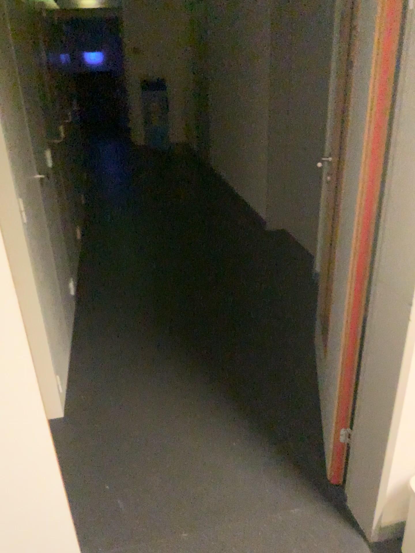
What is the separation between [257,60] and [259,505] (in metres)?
3.47

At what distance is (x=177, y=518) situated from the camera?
1.59 meters

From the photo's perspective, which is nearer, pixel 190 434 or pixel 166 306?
pixel 190 434

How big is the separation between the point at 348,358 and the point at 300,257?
83.1 inches

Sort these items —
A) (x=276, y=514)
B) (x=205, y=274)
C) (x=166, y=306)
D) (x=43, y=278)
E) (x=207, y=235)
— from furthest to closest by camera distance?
(x=207, y=235) → (x=205, y=274) → (x=166, y=306) → (x=43, y=278) → (x=276, y=514)

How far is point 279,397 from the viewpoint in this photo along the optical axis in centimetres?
215

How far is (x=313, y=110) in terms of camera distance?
3207 millimetres

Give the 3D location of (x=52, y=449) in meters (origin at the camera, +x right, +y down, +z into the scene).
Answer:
(-0.43, 0.49, 1.28)

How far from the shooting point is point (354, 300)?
1.38 metres

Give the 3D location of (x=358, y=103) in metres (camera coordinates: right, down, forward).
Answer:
(0.44, -0.48, 1.34)

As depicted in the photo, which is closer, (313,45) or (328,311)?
(328,311)

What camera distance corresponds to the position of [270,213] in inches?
167

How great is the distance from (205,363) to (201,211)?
2.49 meters

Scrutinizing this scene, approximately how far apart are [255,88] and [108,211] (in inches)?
73.2

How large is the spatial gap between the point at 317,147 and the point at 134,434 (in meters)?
2.25

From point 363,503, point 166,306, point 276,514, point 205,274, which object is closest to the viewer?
point 363,503

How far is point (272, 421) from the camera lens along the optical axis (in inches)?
78.8

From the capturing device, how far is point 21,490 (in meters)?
1.30

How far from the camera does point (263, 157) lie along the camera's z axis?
4152 millimetres

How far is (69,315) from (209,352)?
865 mm

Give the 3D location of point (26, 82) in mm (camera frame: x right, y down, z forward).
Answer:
(-896, -935, 2297)

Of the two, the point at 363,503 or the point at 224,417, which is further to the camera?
the point at 224,417

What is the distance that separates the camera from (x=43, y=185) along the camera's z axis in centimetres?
237
